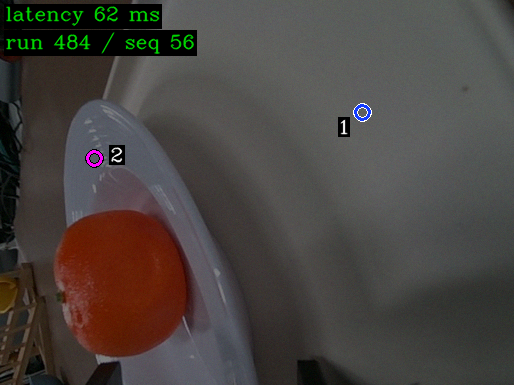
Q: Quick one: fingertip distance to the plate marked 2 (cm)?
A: 12.6 cm
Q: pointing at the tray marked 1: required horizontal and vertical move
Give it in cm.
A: right: 4.3 cm and up: 9.2 cm
